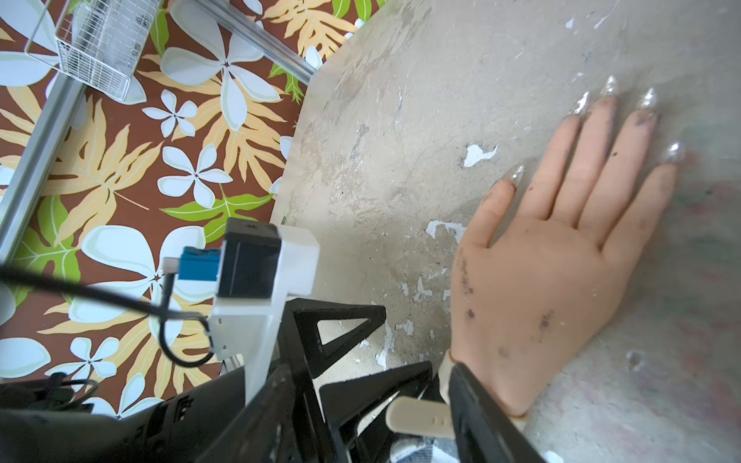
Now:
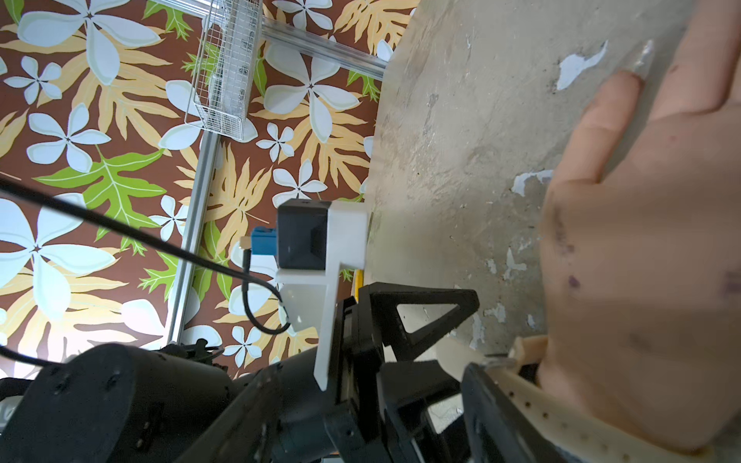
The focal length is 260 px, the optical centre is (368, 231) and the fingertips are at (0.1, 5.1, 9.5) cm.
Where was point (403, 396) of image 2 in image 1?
[343, 413]
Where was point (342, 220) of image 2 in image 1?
[296, 252]
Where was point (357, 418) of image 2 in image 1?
[296, 439]
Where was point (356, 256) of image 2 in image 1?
[305, 286]
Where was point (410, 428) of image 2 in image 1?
[346, 441]
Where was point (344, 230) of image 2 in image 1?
[297, 261]
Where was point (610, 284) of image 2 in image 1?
[493, 319]
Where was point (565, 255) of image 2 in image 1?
[467, 294]
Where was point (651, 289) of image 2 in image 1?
[514, 325]
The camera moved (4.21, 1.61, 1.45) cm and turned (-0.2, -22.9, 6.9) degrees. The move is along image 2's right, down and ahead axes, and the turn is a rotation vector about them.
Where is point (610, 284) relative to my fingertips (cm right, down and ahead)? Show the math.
Match in image 1: (493, 319)
Lens distortion: small
Corrected for the turn = (493, 319) rotated by (0.2, 22.9, -6.9) degrees = (678, 321)
Disparity in x = 678 - 610 = 68 px
Pixels from centre = 678 - 368 = 310 px
Depth = (focal length × move right - pixels from centre × move ahead) / disparity = (260 × 4.21 - 310 × 1.45) / 68 = (1094.6 - 449.5) / 68 = 645.1 / 68 = 9.5 cm
Right of the camera = (x - centre x) × depth / focal length = (610 - 368) × 9.5 / 260 = 8.8 cm
Down from the camera = (y - centre y) × depth / focal length = (284 - 231) × 9.5 / 260 = 1.9 cm
Offset = (right, down, depth) - fingertips = (8.8, 1.9, 9.5) - (0.1, 5.1, 9.5) = (8.7, -3.2, 0.0) cm
If I closed now, would that point be between the fingertips? no
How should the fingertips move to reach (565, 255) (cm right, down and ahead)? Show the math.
Match in image 1: (467, 294)
Lens distortion: small
Corrected for the turn = (467, 294) rotated by (0.2, 22.9, -6.9) degrees = (627, 288)
Disparity in x = 627 - 565 = 62 px
Pixels from centre = 627 - 368 = 259 px
Depth = (focal length × move right - pixels from centre × move ahead) / disparity = (260 × 4.21 - 259 × 1.45) / 62 = (1094.6 - 375.55) / 62 = 719.05 / 62 = 11.6 cm
Right of the camera = (x - centre x) × depth / focal length = (565 - 368) × 11.6 / 260 = 8.8 cm
Down from the camera = (y - centre y) × depth / focal length = (255 - 231) × 11.6 / 260 = 1.1 cm
Offset = (right, down, depth) - fingertips = (8.8, 1.1, 11.6) - (0.1, 5.1, 9.5) = (8.7, -4.0, 2.1) cm
If I closed now, would that point be between the fingertips? no
